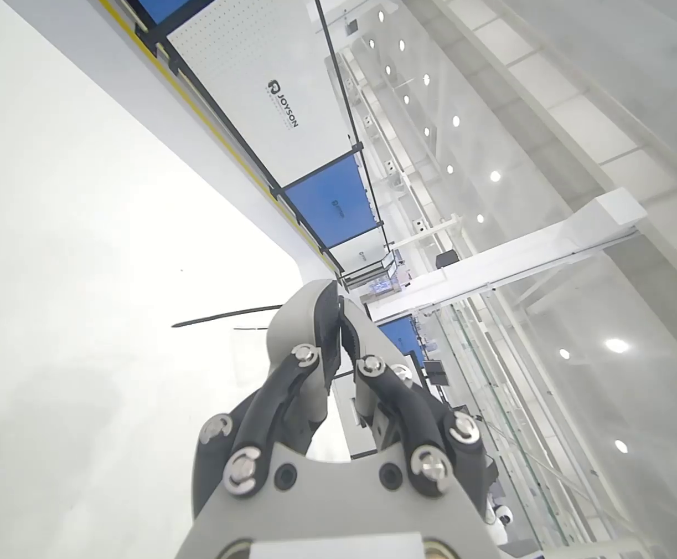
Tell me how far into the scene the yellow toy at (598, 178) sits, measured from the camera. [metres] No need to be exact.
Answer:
I can't see the yellow toy here.
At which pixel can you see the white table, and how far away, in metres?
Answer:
(71, 184), 0.2 metres
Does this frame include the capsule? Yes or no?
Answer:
No.
